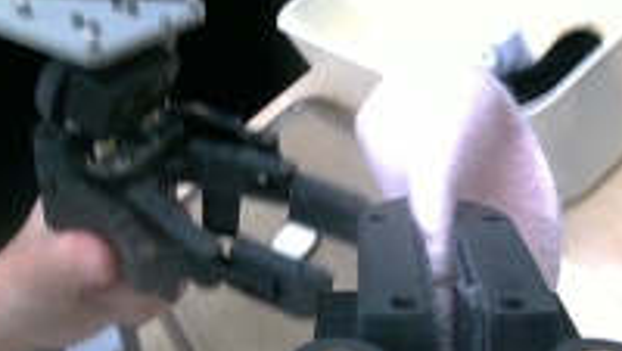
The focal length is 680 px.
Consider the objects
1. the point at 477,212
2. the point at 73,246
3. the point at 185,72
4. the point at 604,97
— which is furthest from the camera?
the point at 185,72

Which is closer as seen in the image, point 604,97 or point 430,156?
point 430,156

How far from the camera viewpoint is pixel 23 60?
1.281m

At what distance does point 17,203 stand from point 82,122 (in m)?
1.203

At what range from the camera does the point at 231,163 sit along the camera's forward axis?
0.299 m

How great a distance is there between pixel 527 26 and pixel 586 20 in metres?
0.042

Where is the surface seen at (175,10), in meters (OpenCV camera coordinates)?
(-0.056, -0.069, 0.296)

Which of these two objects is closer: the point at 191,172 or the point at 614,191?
the point at 191,172

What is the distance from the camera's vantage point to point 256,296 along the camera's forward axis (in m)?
0.257

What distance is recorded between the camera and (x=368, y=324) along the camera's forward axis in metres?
0.077

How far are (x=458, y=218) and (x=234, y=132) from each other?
0.728ft

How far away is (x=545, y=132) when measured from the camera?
0.312 metres

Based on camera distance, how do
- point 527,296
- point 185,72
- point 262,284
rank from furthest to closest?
point 185,72 > point 262,284 > point 527,296

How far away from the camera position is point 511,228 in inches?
3.71

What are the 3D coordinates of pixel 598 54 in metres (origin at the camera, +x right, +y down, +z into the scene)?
(0.134, -0.057, 0.307)

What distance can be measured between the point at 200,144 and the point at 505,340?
245mm

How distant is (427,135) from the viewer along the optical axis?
0.111 m

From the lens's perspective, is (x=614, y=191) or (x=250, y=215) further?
(x=250, y=215)

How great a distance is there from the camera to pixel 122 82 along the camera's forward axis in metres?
0.277

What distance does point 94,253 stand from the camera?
279 mm

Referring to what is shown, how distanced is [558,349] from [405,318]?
17 millimetres

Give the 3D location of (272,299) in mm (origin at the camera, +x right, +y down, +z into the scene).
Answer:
(-14, 47, 252)

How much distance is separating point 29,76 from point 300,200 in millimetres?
1140
